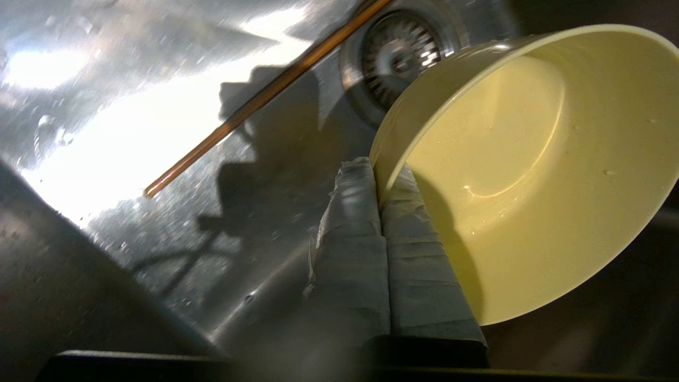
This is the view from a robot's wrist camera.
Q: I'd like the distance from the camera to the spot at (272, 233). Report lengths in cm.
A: 26.2 centimeters
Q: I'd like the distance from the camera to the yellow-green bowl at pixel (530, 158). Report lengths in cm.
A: 18.4 centimeters
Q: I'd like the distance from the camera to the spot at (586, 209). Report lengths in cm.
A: 17.1 centimeters
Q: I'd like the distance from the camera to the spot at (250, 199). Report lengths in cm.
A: 25.1 centimeters
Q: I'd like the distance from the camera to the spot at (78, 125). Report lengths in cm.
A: 20.0 centimeters
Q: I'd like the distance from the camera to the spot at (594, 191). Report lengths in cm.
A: 16.9 centimeters
